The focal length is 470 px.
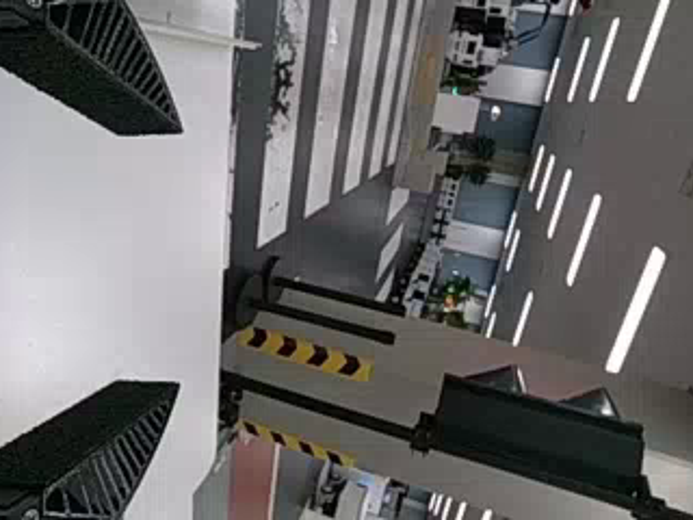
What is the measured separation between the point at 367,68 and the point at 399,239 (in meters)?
5.19

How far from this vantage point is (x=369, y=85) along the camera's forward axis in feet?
13.78

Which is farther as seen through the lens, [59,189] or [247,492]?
[247,492]

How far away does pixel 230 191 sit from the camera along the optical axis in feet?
7.45

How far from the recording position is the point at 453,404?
1.77 m

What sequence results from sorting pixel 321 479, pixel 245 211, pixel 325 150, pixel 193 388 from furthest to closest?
pixel 321 479 > pixel 325 150 > pixel 245 211 > pixel 193 388

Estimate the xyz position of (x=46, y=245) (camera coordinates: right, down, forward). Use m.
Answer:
(-0.272, -0.013, 0.424)

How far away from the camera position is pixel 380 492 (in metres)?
7.53

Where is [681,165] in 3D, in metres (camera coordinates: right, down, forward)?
(2.730, -0.771, 3.781)

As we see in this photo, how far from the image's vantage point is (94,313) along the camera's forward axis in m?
0.50

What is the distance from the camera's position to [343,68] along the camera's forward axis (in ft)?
11.16

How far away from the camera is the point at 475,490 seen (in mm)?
2616

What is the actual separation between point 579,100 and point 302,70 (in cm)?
778.7

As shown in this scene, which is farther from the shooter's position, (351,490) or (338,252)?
(351,490)

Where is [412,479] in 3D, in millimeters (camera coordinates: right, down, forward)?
(382, 1273, 2710)

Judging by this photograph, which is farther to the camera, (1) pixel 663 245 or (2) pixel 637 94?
(2) pixel 637 94

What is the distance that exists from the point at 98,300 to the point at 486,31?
9.54 m

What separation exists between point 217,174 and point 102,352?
0.28 m

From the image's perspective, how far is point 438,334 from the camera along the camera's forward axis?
3139 mm

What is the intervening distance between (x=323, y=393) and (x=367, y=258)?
11.608 feet

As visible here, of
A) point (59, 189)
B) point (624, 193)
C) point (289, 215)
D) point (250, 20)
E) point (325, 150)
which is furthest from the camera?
point (624, 193)

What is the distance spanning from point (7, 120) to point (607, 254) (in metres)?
5.65

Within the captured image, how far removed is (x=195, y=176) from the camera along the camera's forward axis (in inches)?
24.58
